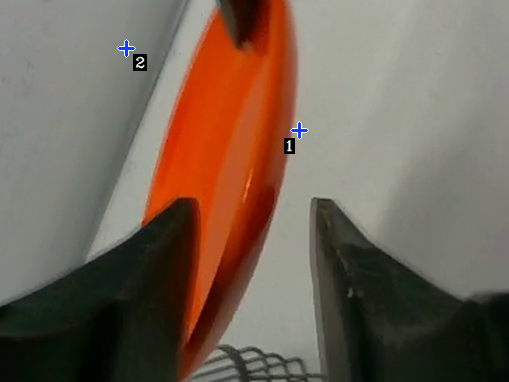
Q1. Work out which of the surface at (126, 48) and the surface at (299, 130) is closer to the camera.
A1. The surface at (299, 130).

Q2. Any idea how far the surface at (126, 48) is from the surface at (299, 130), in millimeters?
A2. 283 millimeters.

